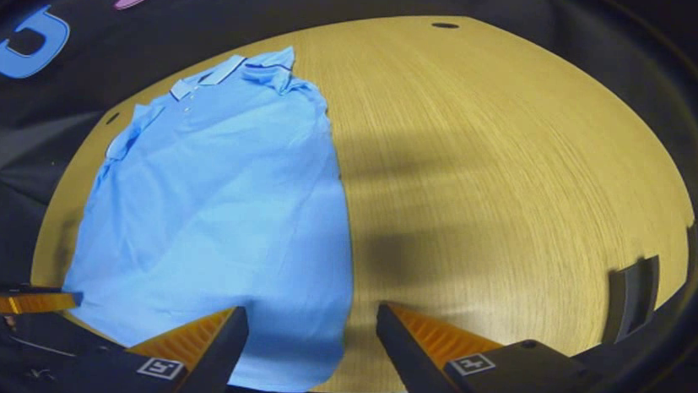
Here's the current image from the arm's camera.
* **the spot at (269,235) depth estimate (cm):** 19.3
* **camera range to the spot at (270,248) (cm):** 18.7
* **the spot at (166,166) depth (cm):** 26.2
